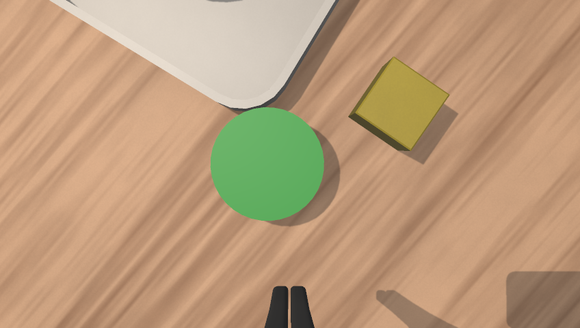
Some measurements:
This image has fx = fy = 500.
<question>Camera distance of pixel (531, 280)? In meters, please.</question>
<answer>0.260 m</answer>
<question>Looking at this photo, what's the depth of the block at (399, 105)? In meters, please.</question>
<answer>0.227 m</answer>
<question>What's the distance to the cap at (267, 164) from the camera position? In meters, please.</question>
<answer>0.235 m</answer>
<question>Camera-to-pixel (470, 18) range? In meters, please.</question>
<answer>0.256 m</answer>
<question>Can you tell how far pixel (303, 154) is from the camera? In meters, please.</question>
<answer>0.235 m</answer>
<question>Please tell me the depth of pixel (114, 137) as seen from the camera. In meters, please.</question>
<answer>0.259 m</answer>
